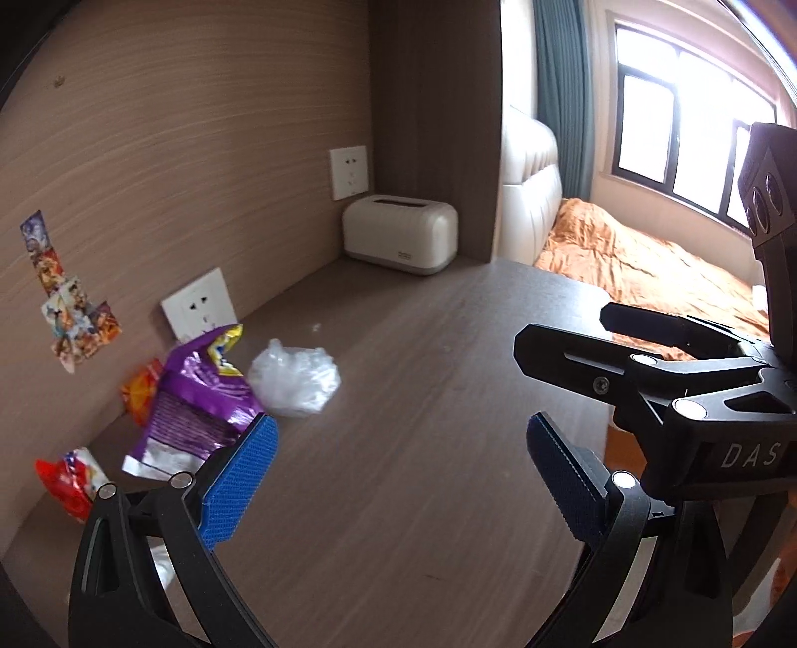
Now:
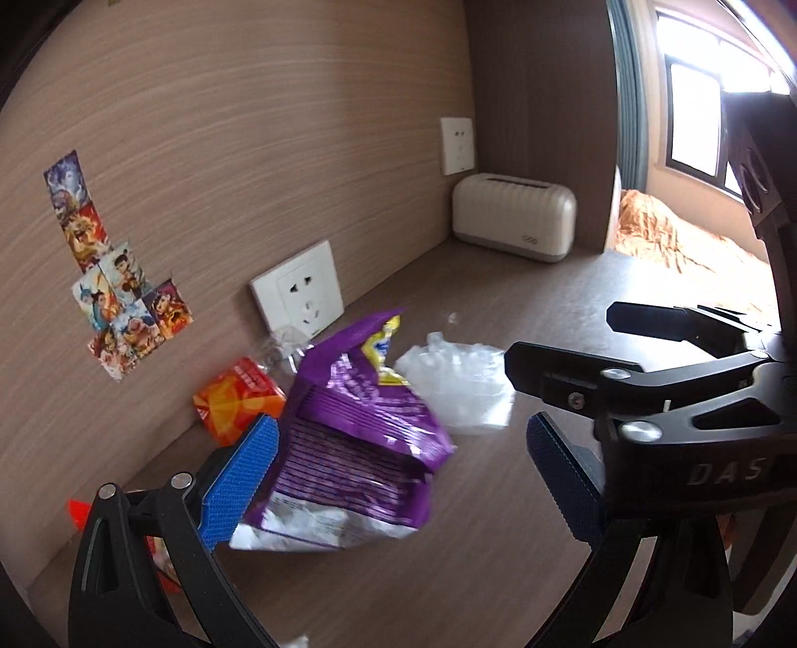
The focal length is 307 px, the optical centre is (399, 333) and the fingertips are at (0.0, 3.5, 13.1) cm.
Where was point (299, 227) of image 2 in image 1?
[197, 257]
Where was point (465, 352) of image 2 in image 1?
[290, 354]
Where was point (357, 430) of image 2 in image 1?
[195, 400]
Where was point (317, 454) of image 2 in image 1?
[173, 414]
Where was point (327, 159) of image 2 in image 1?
[220, 201]
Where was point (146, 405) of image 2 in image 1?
[92, 393]
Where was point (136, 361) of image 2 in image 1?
[84, 360]
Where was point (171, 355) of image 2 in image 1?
[108, 356]
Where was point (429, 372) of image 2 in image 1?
[261, 368]
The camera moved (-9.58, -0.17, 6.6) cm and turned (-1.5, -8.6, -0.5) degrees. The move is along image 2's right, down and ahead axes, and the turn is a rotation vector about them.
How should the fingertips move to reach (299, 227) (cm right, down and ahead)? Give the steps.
In image 1: (197, 257)
Lens distortion: too large to triangulate
Depth by eye: about 24.9 cm
Right of the camera: about -8.9 cm
Down from the camera: about -9.4 cm
Offset = (right, down, depth) - fingertips = (-8.9, -9.4, 24.9) - (0.0, 3.5, 13.1) = (-8.9, -12.9, 11.8) cm
Would closing now pinch that exact spot? no
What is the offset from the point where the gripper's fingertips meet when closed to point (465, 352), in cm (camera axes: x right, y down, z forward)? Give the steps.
In image 1: (290, 354)
Lens distortion: small
Without the rotation = (290, 354) rotated by (1.5, 8.6, 0.5) degrees = (340, 345)
Disparity in x = 340 - 465 = -125 px
Pixels from centre = 340 - 399 = -59 px
Depth = (focal length * move right - pixels from centre * move ahead) / disparity = (307 * (-9.58) - (-59) * 6.6) / (-125) = (-2941.06 - (-389.4)) / (-125) = -2551.66 / (-125) = 20.4 cm
Right of the camera = (x - centre x) * depth / focal length = (465 - 399) * 20.4 / 307 = 4.4 cm
Down from the camera = (y - centre y) * depth / focal length = (352 - 333) * 20.4 / 307 = 1.3 cm
Offset = (right, down, depth) - fingertips = (4.4, 1.3, 20.4) - (0.0, 3.5, 13.1) = (4.4, -2.2, 7.3) cm
Would closing now pinch that exact spot? no
